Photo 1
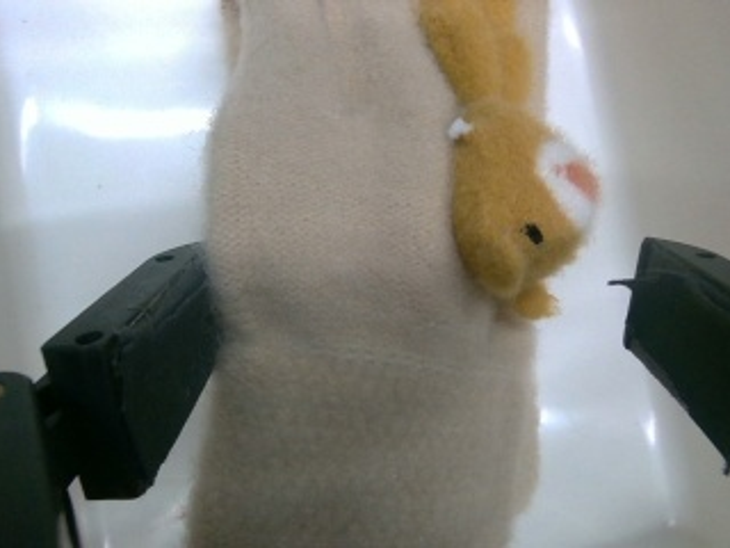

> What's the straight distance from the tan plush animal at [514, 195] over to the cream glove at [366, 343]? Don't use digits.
Four centimetres.
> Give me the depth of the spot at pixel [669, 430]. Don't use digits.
Seventeen centimetres.
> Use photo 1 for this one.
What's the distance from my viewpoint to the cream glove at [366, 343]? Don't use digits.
Eight centimetres.
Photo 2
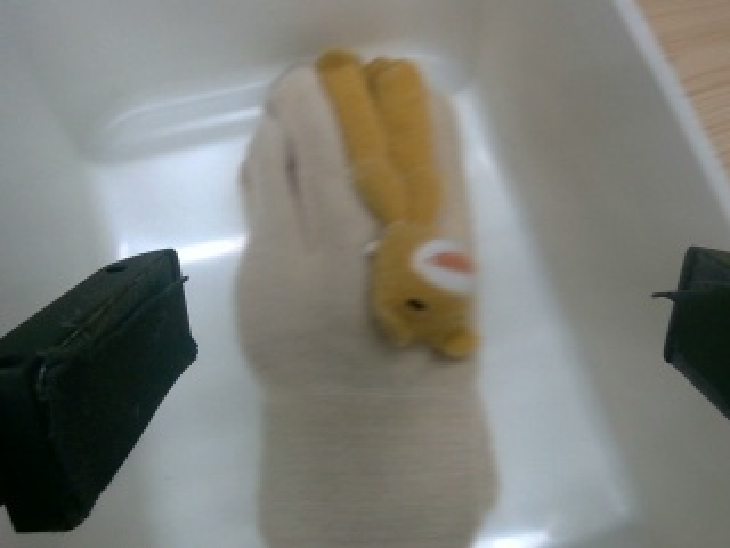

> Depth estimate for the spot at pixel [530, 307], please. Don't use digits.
Twenty-two centimetres.
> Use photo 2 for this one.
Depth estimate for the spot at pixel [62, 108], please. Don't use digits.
Twenty-two centimetres.
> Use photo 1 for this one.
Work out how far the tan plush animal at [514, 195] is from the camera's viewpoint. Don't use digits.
Nine centimetres.
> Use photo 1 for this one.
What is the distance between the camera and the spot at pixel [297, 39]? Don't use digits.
Ten centimetres.
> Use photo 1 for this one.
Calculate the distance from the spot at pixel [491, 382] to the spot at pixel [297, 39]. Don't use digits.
Eight centimetres.
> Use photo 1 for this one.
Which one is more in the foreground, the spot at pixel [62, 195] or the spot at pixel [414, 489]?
The spot at pixel [414, 489].
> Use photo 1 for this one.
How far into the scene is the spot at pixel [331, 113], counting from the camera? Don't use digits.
Ten centimetres.
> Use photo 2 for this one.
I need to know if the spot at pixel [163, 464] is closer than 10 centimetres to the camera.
Nope.
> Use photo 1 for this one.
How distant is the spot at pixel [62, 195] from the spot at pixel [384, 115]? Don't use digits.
Ten centimetres.
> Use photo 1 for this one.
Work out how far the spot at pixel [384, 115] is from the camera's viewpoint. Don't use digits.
Ten centimetres.
